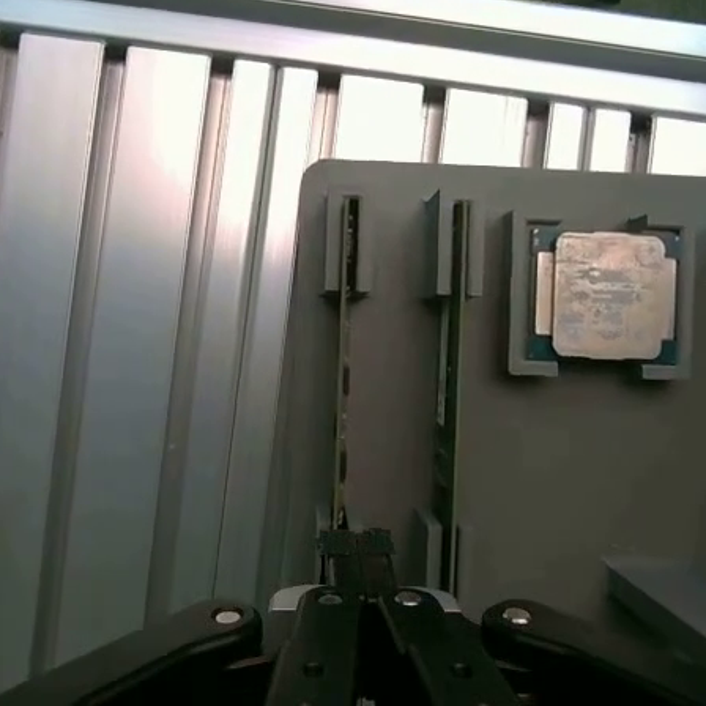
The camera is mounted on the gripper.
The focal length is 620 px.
The span of the square silver processor chip from edge to edge is 43 mm.
